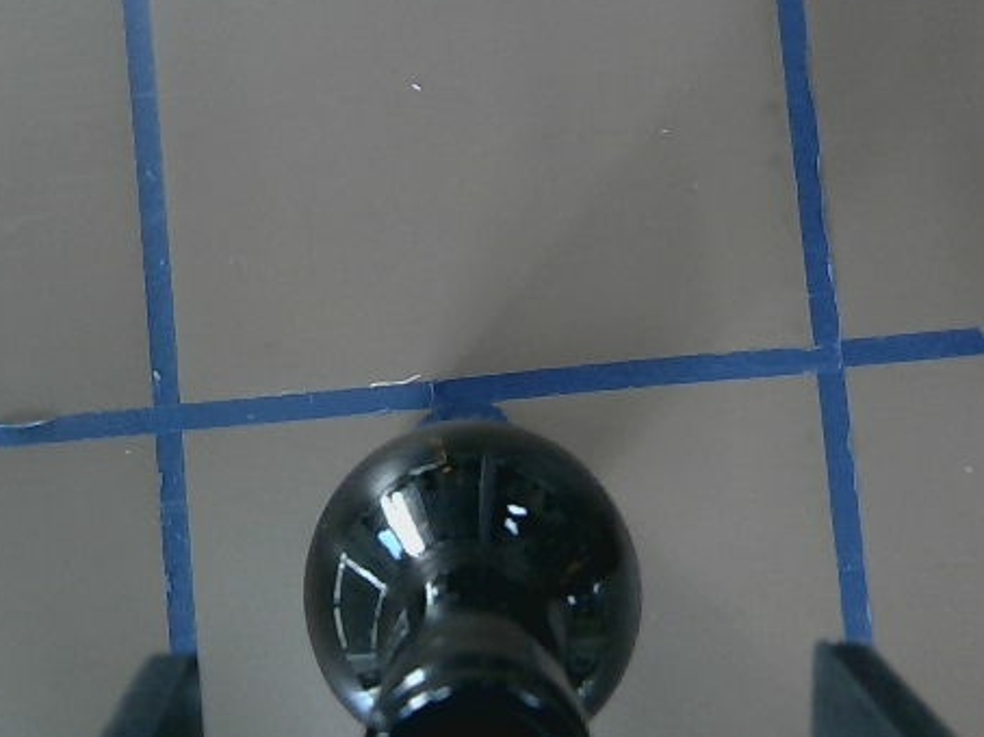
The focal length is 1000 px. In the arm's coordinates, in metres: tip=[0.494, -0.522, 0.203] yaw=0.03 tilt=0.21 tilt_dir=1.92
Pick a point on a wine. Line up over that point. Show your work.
Wine: pixel (475, 595)
Where the gripper would land: (501, 668)
Gap right in the picture ≈ -0.004 m
Gap up in the picture ≈ 0.009 m
Picture right, in the arm's axes = (cos(yaw), sin(yaw)) = (cos(0.03), sin(0.03)) = (1.000, 0.030)
Picture up, in the arm's axes = (-sin(yaw), cos(yaw)) = (-0.030, 1.000)
Move = gap right * picture right + gap up * picture up = -0.004 * (1.000, 0.030) + 0.009 * (-0.030, 1.000) = (-0.004, 0.009) m
Goal = tip + move = (0.494, -0.522) + (-0.004, 0.009) = (0.490, -0.513) m
Distance to move = sqrt((-0.004)^2 + 0.009^2) = 0.010 m
Already lined up (within 0.02 m)? 0.010 < 0.02, so yes
